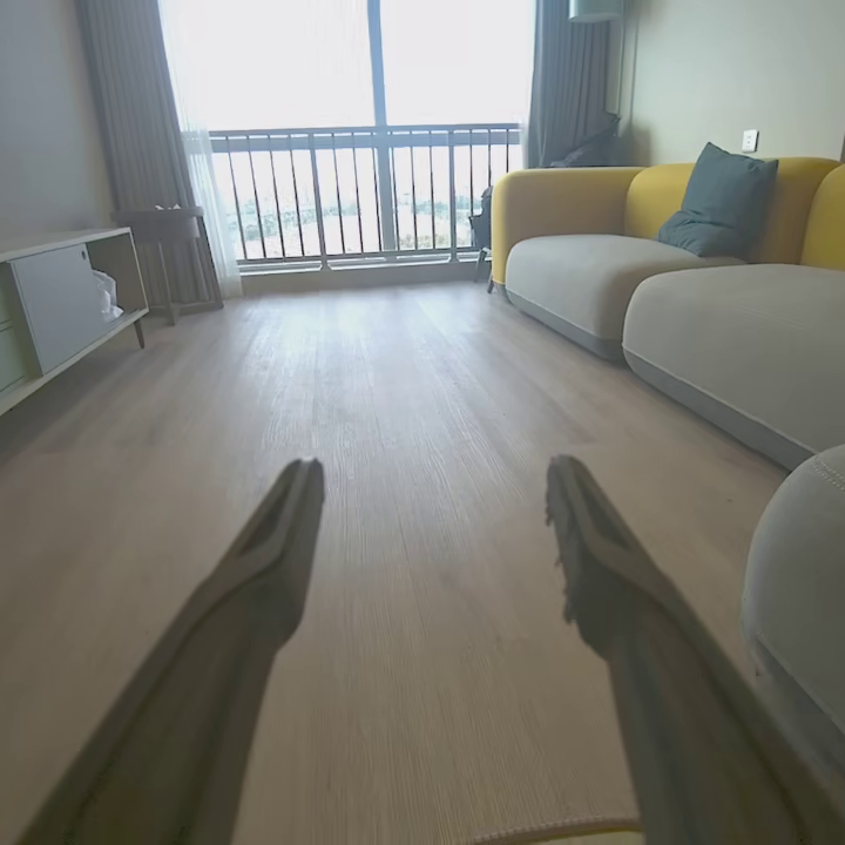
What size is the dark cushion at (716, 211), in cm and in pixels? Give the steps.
Real size ≈ 35.5 cm
Edge pixels: (700, 256), (738, 155)
Apparent size = √((738 − 700)² + (256 − 155)²) = 108 px
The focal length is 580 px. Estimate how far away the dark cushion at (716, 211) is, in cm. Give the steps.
Depth = focal length × real size / apparent size = 580 × 35.5 / 108 = 190.6 cm
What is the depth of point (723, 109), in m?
2.313
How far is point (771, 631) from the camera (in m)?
0.647
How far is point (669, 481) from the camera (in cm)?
120.2
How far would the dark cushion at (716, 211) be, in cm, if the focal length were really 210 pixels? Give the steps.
Depth = focal length × real size / apparent size = 210 × 35.5 / 108 = 69.0 cm
